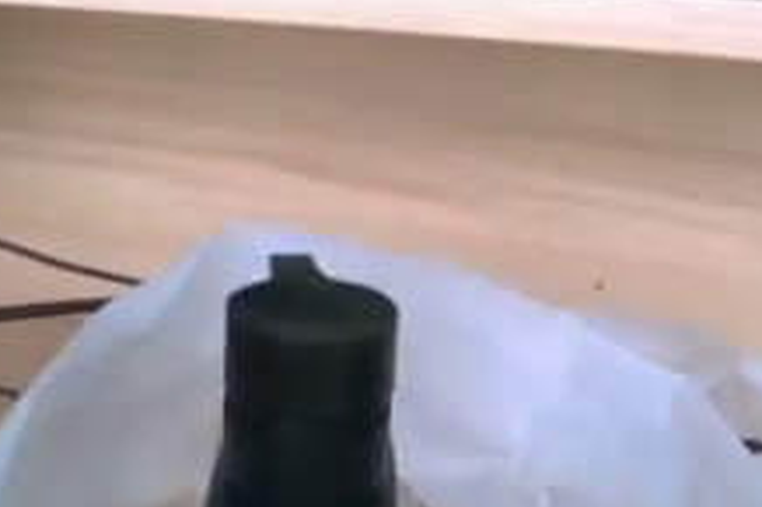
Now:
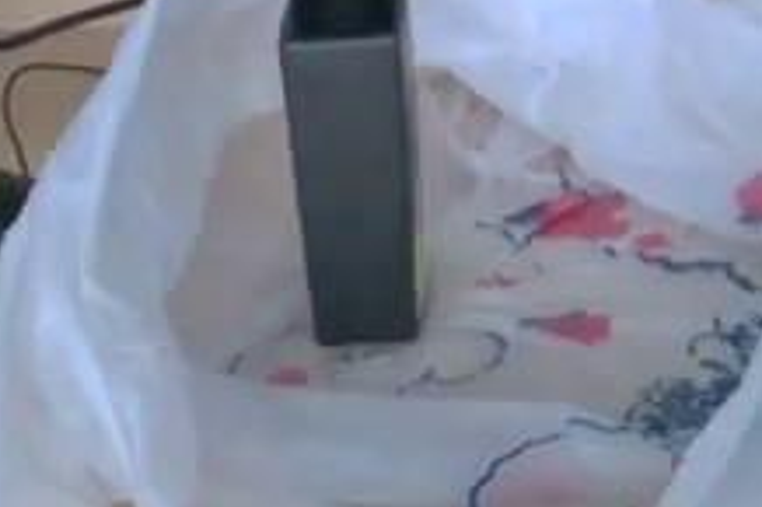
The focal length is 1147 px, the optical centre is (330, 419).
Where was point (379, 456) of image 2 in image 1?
out of view
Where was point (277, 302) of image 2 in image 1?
out of view
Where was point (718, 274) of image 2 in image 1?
out of view
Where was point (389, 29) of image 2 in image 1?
out of view
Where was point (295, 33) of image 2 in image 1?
out of view
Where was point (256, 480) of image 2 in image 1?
out of view
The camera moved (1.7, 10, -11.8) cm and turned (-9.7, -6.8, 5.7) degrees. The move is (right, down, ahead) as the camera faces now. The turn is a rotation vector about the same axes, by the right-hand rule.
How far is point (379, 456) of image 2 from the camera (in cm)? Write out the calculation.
In image 1: out of view, so can't triangulate
Estimated depth ≈ 33.3 cm
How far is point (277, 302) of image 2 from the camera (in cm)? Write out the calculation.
In image 1: out of view, so can't triangulate
Estimated depth ≈ 41.6 cm
